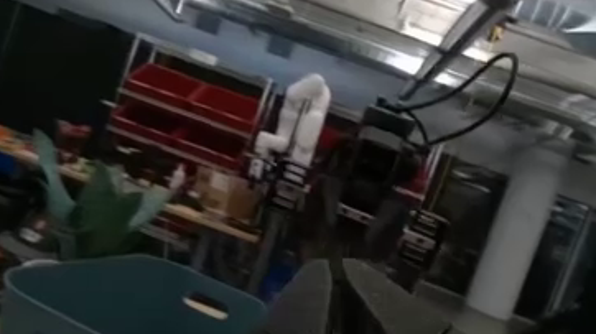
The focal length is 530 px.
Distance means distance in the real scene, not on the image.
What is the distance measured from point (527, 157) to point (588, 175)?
53.9 centimetres

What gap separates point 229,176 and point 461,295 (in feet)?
8.520

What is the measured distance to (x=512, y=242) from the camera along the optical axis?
4.655 metres

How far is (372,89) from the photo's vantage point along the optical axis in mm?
5028

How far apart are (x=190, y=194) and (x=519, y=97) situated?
314.1cm

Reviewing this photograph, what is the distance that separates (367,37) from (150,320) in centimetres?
454.3

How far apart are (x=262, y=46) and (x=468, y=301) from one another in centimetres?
298.0

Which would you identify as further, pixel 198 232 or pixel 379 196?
pixel 198 232

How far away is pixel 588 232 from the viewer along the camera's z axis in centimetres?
460.2

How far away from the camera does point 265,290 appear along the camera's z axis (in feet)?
9.085

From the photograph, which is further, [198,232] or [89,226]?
[198,232]

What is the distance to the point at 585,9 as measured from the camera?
345.8cm

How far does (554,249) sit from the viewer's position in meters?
4.621

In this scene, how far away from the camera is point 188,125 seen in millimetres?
3644

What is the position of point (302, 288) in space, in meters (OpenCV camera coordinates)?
(0.001, 0.020, 0.088)

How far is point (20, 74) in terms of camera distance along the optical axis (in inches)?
154.20

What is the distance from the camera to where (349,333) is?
93 mm

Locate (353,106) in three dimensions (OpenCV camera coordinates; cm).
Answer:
(51.3, -56.0, 500.7)

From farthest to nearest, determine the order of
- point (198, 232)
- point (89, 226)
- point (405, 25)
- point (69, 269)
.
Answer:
point (405, 25) > point (198, 232) > point (89, 226) > point (69, 269)

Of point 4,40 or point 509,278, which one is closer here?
point 4,40

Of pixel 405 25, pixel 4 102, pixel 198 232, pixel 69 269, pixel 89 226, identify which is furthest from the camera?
pixel 405 25

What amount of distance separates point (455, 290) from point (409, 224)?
4460mm

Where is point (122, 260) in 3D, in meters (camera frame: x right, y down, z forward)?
(-0.198, 0.106, 0.595)
